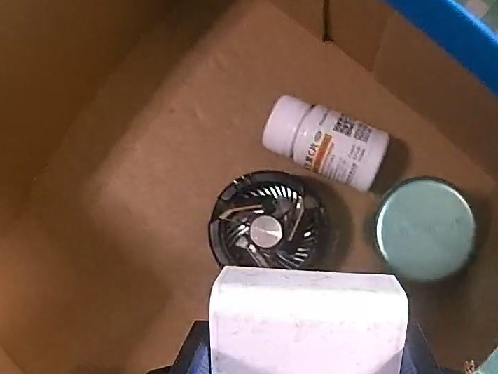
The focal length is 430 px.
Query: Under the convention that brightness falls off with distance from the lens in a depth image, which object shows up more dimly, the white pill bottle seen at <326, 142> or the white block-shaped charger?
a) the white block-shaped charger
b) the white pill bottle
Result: b) the white pill bottle
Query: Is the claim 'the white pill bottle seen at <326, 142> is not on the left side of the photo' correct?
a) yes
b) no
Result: a) yes
